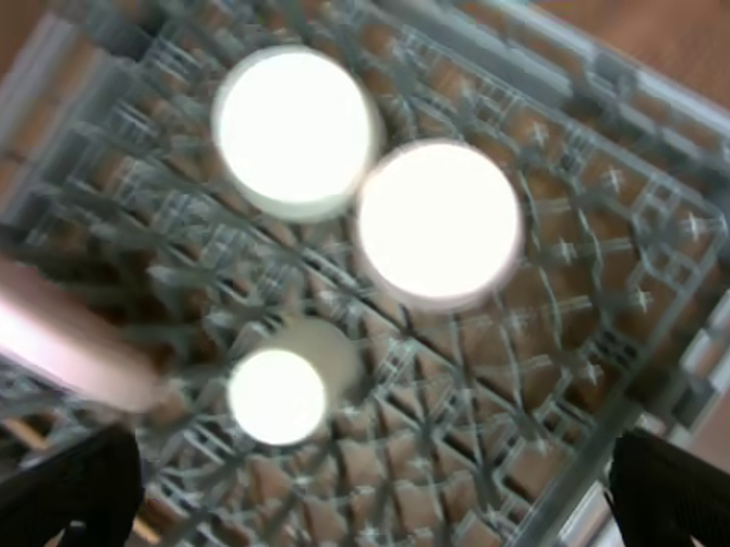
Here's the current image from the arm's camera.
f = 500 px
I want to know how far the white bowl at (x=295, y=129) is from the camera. 12.4 in
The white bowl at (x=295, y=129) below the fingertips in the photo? no
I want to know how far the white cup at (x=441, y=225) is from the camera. 11.9 in
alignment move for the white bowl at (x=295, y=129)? left by 2.0 in and up by 0.9 in
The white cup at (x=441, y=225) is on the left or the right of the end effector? right
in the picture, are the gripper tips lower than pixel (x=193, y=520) no
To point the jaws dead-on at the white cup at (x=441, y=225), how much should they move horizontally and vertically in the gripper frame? right by 1.6 in and down by 1.1 in
